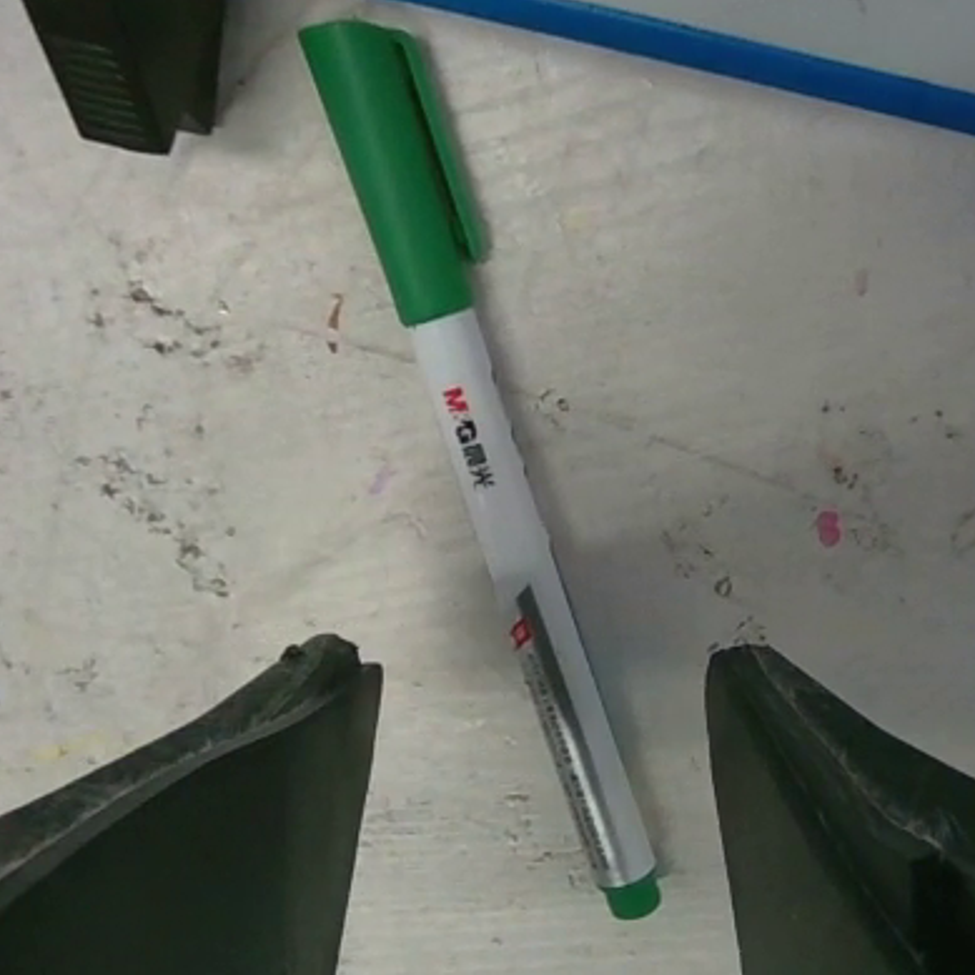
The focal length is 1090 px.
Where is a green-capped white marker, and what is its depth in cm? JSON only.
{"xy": [492, 472], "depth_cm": 16.2}
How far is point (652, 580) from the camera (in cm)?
16.8
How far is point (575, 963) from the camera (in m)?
0.191
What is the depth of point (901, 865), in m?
0.070
